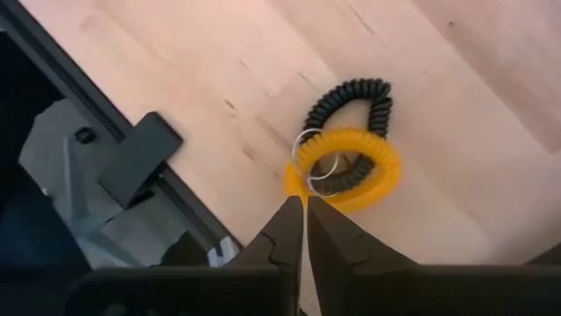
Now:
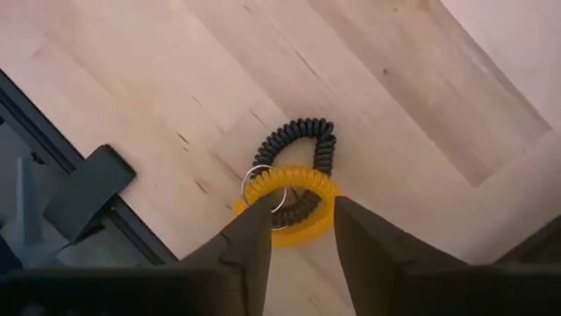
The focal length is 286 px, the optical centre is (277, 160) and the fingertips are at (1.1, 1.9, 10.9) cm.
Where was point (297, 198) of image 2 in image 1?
[348, 164]
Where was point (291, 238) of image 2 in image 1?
[343, 205]
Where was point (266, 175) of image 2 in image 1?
[317, 140]
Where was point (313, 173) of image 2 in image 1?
[367, 137]
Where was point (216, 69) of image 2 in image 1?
[264, 31]
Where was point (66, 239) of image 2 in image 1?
[118, 205]
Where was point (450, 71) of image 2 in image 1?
[530, 21]
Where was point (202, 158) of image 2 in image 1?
[249, 123]
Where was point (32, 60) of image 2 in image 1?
[82, 31]
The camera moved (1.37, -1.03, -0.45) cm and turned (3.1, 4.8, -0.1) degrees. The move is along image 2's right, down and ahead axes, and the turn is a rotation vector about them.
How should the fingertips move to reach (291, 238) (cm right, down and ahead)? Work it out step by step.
Match in image 1: (343, 205)
Lens distortion: small
Corrected for the turn = (343, 205) rotated by (-3.1, -4.8, 0.1) degrees = (319, 220)
Shift in x = 319 − 291 = 28 px
Pixels from centre = 319 − 277 = 42 px
Depth = (focal length × move right − pixels from centre × move ahead) / shift = (286 × 1.37 − 42 × (-0.45)) / 28 = (391.82 − (-18.9)) / 28 = 410.72 / 28 = 14.7 cm
Right of the camera = (x − centre x) × depth / focal length = (291 − 277) × 14.7 / 286 = 0.7 cm
Down from the camera = (y − centre y) × depth / focal length = (238 − 160) × 14.7 / 286 = 4.0 cm
From the fingertips = (right, down, depth) − fingertips = (0.7, 4.0, 14.7) − (1.1, 1.9, 10.9) = (-0.4, 2.1, 3.8) cm
Between the fingers? no
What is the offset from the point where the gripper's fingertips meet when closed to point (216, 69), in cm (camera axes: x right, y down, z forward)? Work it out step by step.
Match in image 1: (264, 31)
Lens distortion: small
Corrected for the turn = (264, 31) rotated by (-3.1, -4.8, 0.1) degrees = (241, 48)
Shift in x = 241 − 216 = 25 px
Pixels from centre = 241 − 277 = -36 px
Depth = (focal length × move right − pixels from centre × move ahead) / shift = (286 × 1.37 − (-36) × (-0.45)) / 25 = (391.82 − 16.2) / 25 = 375.62 / 25 = 15.0 cm
Right of the camera = (x − centre x) × depth / focal length = (216 − 277) × 15.0 / 286 = -3.2 cm
Down from the camera = (y − centre y) × depth / focal length = (69 − 160) × 15.0 / 286 = -4.8 cm
From the fingertips = (right, down, depth) − fingertips = (-3.2, -4.8, 15.0) − (1.1, 1.9, 10.9) = (-4.3, -6.7, 4.1) cm
Between the fingers? no
